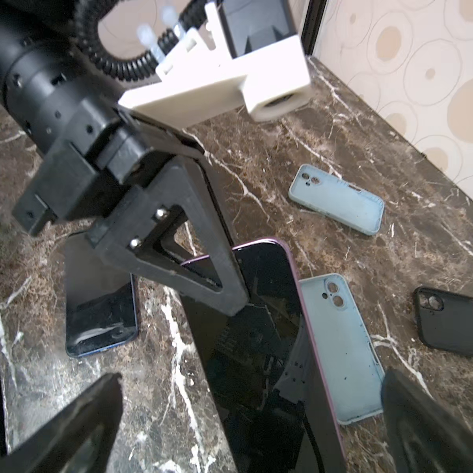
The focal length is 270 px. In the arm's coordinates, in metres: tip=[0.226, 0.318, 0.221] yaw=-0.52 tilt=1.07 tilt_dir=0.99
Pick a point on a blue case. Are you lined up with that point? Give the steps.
Blue case: at (339, 347)
Spot straight below the gripper: (232, 404)
Error right in the image ≈ 0.133 m
Error up in the image ≈ 0.062 m
Image right, in the arm's axes = (cos(yaw), sin(yaw)) = (cos(-0.52), sin(-0.52)) = (0.868, -0.497)
Image up, in the arm's axes = (-sin(yaw), cos(yaw)) = (0.497, 0.868)
Move = error right · image right + error up · image up = 0.133 · (0.868, -0.497) + 0.062 · (0.497, 0.868) = (0.146, -0.012) m
Goal = tip + move = (0.226, 0.318) + (0.146, -0.012) = (0.372, 0.306) m
Length of the move = √(0.146² + (-0.012)²) = 0.146 m
Lined up (within 0.02 m)? 0.146 ≥ 0.02, so no
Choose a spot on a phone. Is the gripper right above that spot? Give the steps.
Phone: at (257, 327)
Spot straight below the gripper: (232, 404)
Error right in the image ≈ 0.011 m
Error up in the image ≈ 0.034 m
Image right, in the arm's axes = (cos(yaw), sin(yaw)) = (cos(-0.52), sin(-0.52)) = (0.868, -0.497)
Image up, in the arm's axes = (-sin(yaw), cos(yaw)) = (0.497, 0.868)
Move = error right · image right + error up · image up = 0.011 · (0.868, -0.497) + 0.034 · (0.497, 0.868) = (0.026, 0.024) m
Goal = tip + move = (0.226, 0.318) + (0.026, 0.024) = (0.252, 0.342) m
Length of the move = √(0.026² + 0.024²) = 0.035 m
Lined up (within 0.02 m)? 0.035 ≥ 0.02, so no
